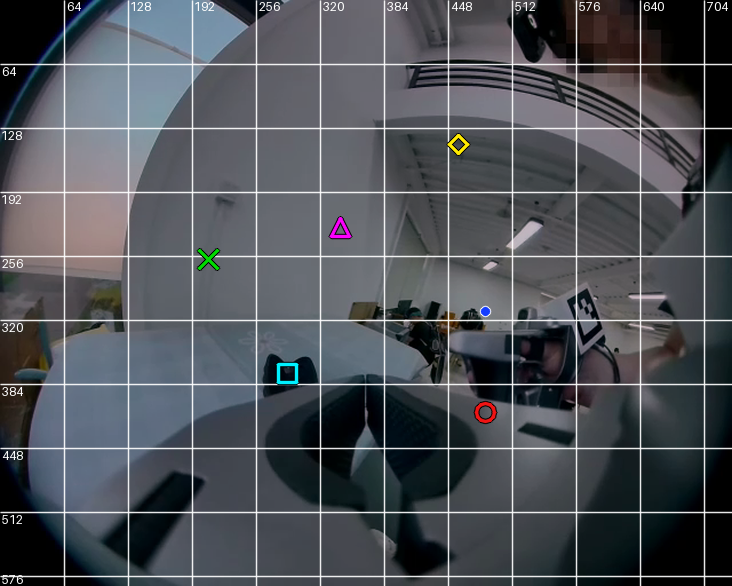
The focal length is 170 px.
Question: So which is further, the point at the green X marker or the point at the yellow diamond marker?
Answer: the point at the yellow diamond marker

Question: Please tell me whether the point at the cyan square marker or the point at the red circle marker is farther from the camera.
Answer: the point at the cyan square marker

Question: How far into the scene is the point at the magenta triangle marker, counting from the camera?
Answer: 126.1 cm

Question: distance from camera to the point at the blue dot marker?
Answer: 432.0 cm

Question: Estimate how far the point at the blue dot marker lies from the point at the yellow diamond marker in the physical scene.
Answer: 442.8 cm

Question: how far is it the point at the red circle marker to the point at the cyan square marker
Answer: 43.8 cm

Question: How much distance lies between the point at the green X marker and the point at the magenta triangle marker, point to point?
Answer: 90.2 cm

